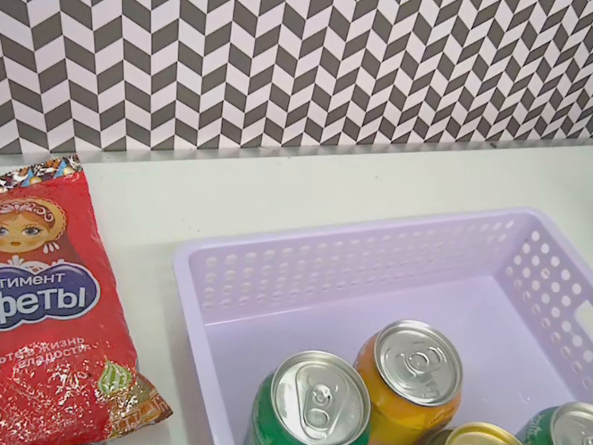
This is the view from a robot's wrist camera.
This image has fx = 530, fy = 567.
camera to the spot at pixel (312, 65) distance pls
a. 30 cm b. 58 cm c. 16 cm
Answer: b.
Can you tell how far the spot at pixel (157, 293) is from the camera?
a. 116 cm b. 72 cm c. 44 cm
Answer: c.
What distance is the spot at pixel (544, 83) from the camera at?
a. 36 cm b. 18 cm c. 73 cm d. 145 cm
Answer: c.
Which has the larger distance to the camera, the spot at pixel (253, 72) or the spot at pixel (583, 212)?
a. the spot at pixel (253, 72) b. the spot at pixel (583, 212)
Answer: b.
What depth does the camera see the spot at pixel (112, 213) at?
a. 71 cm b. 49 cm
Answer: b.
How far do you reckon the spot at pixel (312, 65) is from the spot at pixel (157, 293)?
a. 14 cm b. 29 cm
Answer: b.
